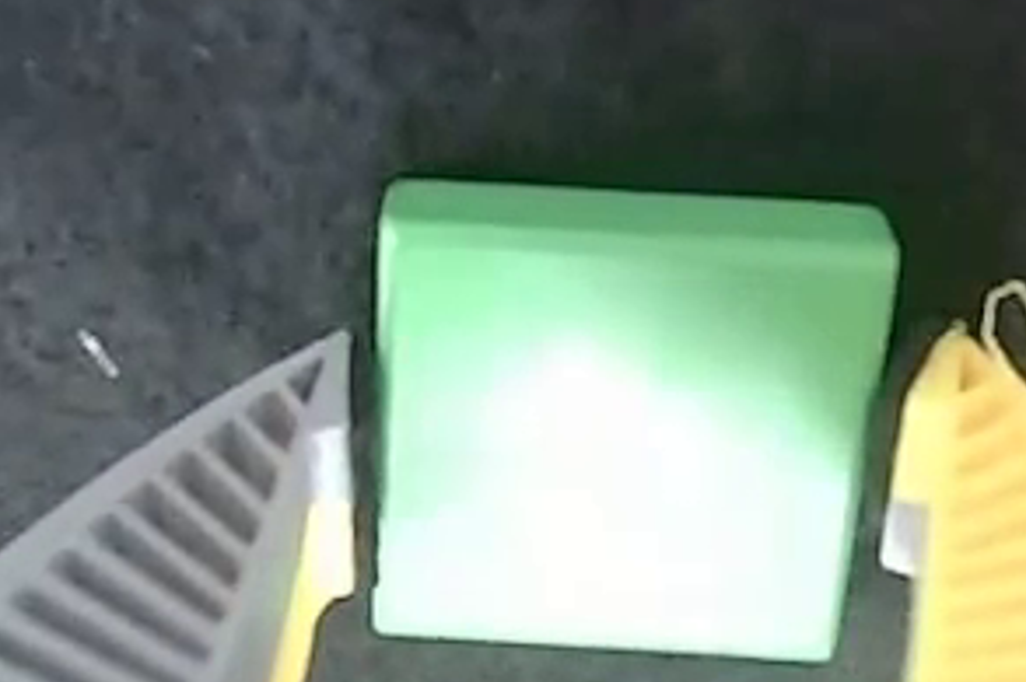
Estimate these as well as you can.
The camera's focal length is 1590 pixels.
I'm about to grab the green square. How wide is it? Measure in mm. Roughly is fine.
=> 34 millimetres
